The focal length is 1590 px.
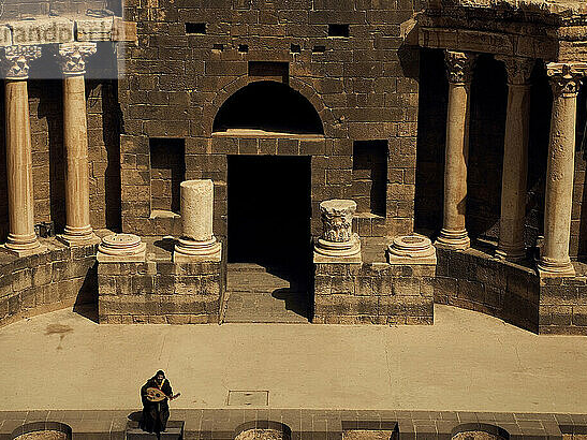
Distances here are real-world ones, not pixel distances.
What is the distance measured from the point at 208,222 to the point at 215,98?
9.51 ft

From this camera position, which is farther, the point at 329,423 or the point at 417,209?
the point at 417,209

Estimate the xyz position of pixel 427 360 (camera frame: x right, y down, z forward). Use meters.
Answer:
(2.66, 2.78, 31.61)

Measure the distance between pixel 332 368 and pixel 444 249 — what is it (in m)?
4.98

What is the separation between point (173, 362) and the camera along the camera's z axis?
3143 cm

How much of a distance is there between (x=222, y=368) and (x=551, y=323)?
7033 mm

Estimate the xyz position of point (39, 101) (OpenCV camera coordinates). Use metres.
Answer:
(-5.54, -2.58, 34.63)

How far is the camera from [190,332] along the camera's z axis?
33.0m

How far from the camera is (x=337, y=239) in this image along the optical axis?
3341cm

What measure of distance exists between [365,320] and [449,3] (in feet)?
22.5

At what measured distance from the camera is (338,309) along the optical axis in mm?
33380

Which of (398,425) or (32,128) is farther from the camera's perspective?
(32,128)

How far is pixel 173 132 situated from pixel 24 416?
866 centimetres

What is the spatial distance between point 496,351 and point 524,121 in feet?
16.0

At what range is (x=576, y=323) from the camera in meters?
33.0

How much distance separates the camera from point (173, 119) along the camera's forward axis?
114 feet

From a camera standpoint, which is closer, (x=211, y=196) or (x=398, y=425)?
(x=398, y=425)

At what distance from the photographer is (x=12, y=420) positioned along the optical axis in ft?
93.0

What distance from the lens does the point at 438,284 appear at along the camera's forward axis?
3489 cm

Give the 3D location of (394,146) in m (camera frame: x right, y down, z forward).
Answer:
(2.23, -1.62, 35.11)

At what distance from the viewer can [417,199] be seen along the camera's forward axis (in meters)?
36.6
